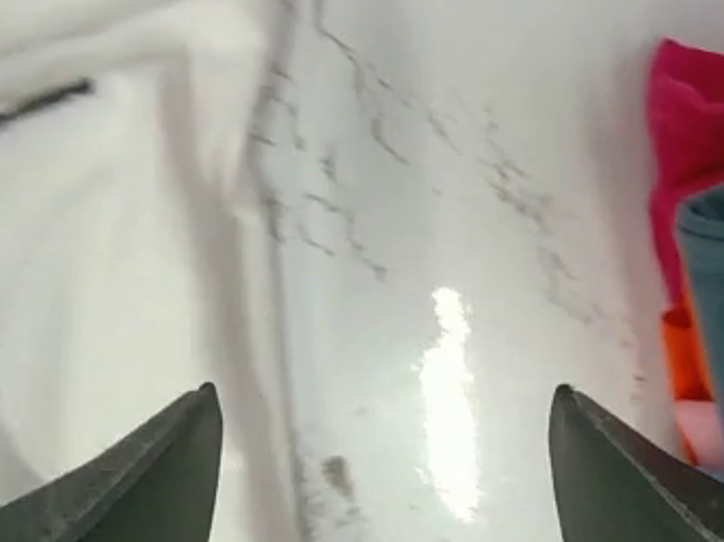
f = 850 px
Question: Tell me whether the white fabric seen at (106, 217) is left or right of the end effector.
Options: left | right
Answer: left

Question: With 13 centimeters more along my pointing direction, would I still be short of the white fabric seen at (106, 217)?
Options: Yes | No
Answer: No

